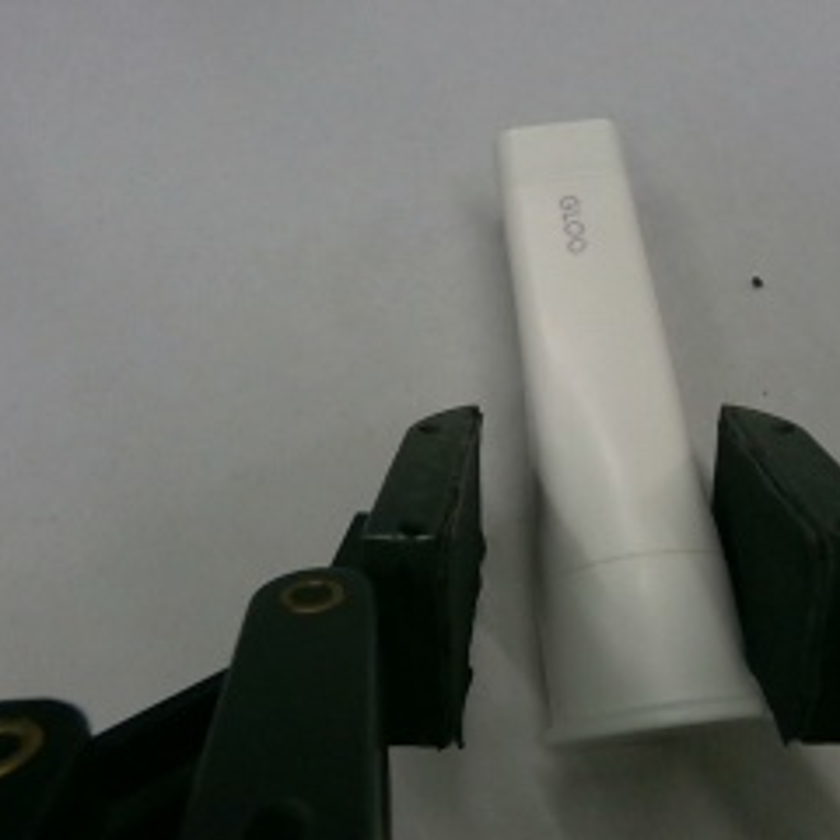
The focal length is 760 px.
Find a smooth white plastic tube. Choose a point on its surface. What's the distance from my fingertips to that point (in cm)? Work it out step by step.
Where the fingertips would meet: pixel (594, 463), depth ~ 11.2 cm
Smooth white plastic tube: pixel (642, 638), depth ~ 8.6 cm
Ahead = object depth - fingertip depth = 8.6 - 11.2 = -2.6 cm
Right of the fingertips ~ 0.3 cm
Down from the fingertips ~ 1.8 cm
Distance = sqrt(ahead**2 + right**2 + down**2) = sqrt((-2.6)**2 + 0.3**2 + 1.8**2) = 3.2 cm
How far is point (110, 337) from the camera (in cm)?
12.6
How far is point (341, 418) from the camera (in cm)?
12.0
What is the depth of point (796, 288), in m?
0.129
